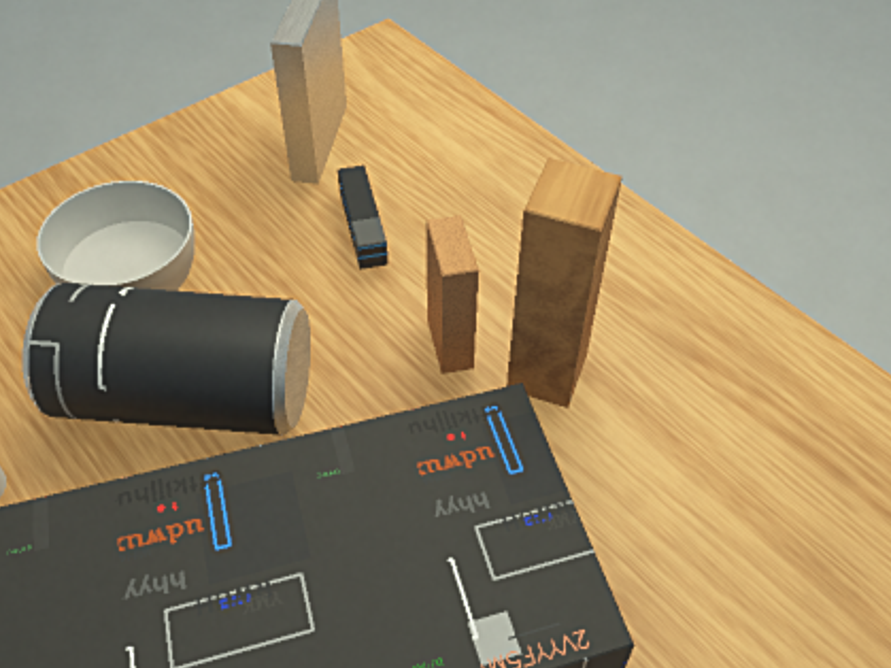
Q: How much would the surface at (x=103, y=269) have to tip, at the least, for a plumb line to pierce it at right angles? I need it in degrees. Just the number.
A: 0
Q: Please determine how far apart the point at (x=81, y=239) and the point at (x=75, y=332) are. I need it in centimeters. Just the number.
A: 14.2
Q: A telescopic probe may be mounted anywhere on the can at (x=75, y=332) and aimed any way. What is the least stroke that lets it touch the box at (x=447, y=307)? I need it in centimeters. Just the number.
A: 6.4
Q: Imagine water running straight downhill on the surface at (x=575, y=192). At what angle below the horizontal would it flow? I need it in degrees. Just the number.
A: 0
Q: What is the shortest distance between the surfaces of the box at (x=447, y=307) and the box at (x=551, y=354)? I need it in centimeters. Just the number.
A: 2.0
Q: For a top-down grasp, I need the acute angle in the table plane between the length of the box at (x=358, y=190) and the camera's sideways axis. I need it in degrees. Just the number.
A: 76
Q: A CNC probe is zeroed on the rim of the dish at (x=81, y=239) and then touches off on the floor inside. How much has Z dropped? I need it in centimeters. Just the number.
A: 2.7
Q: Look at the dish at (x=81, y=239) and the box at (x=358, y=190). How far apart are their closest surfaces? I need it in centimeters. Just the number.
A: 8.8
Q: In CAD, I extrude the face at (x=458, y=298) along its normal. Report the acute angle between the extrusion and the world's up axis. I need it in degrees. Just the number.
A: 90
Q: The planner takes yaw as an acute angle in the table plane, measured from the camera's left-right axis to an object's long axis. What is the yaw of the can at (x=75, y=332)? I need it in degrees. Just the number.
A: 5
